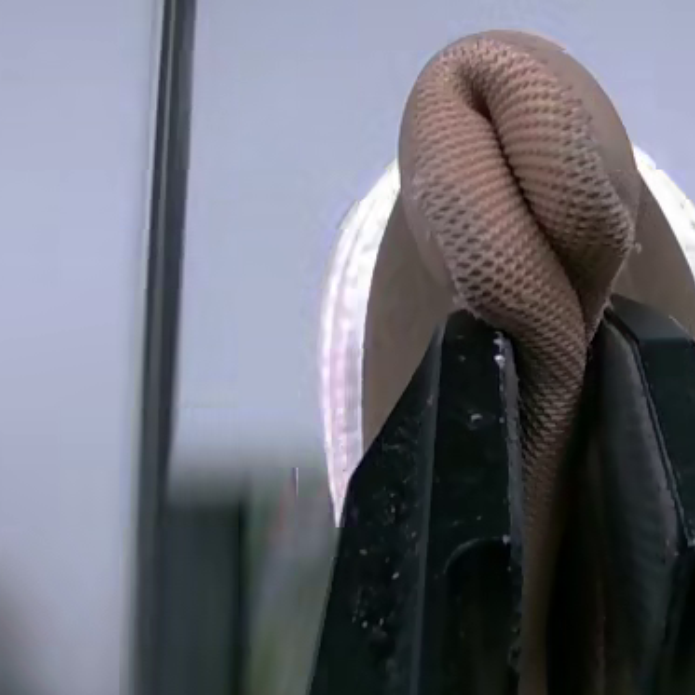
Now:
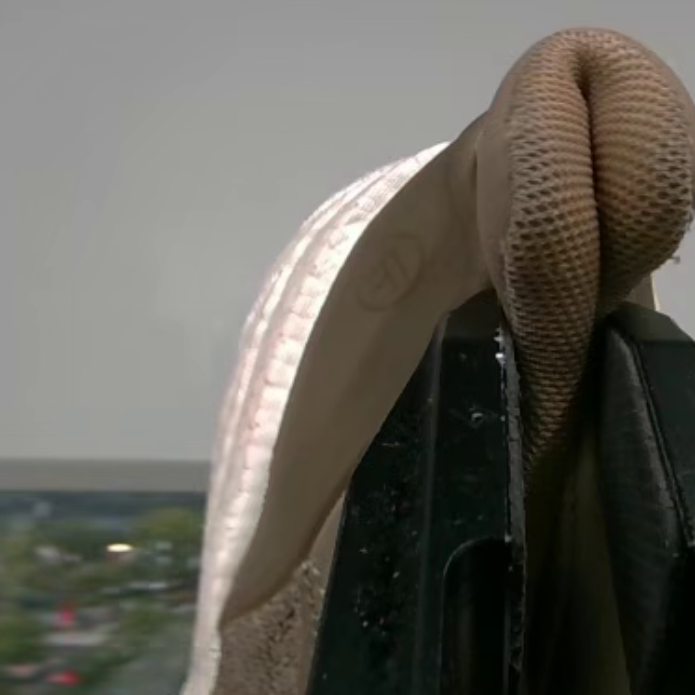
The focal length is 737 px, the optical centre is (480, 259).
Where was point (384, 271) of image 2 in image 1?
moved
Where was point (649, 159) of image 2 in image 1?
moved
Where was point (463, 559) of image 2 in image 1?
on the gripper
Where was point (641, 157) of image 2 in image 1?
moved
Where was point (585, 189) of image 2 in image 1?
moved
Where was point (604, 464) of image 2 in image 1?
on the gripper
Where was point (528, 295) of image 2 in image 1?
moved
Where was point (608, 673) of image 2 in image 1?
on the gripper
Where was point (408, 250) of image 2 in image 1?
moved
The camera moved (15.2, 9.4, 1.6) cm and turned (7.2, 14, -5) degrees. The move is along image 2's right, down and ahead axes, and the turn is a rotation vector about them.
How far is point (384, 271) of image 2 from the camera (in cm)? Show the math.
In image 1: it moved, so can't triangulate
Depth by eye ≈ 12.7 cm
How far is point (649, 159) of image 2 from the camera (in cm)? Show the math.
In image 1: it moved, so can't triangulate
Depth by eye ≈ 7.5 cm
